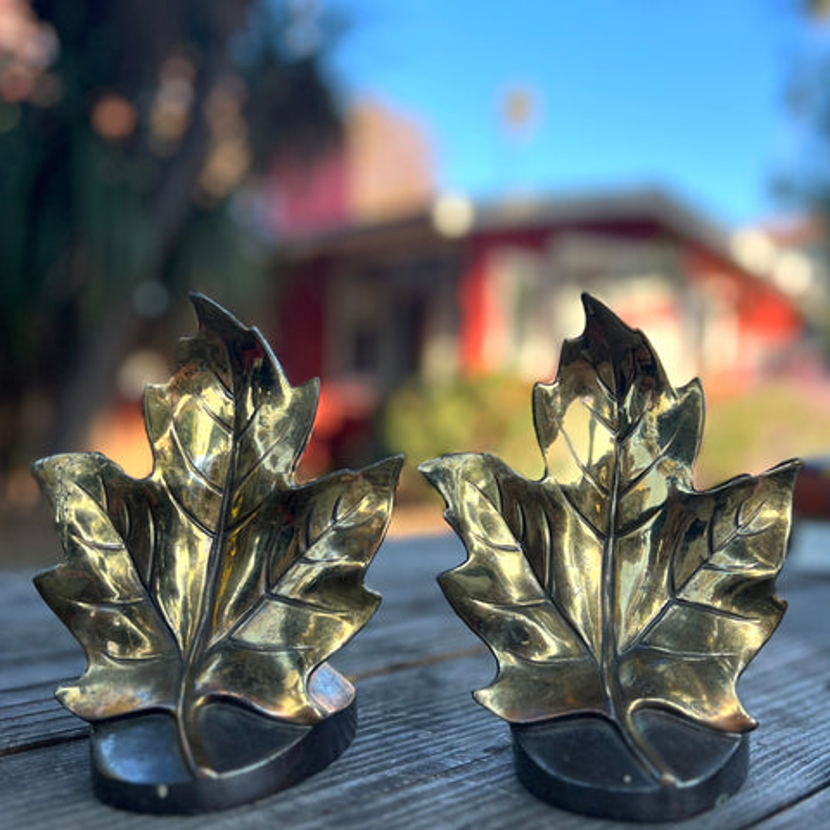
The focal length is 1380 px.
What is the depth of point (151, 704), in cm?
41.1
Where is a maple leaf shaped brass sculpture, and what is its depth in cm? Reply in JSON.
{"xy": [215, 550], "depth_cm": 43.0}
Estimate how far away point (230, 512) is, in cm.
43.0
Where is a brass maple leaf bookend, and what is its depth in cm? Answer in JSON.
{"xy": [618, 587], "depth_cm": 42.6}
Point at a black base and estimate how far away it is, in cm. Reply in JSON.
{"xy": [230, 749], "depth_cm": 40.3}
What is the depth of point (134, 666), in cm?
42.4
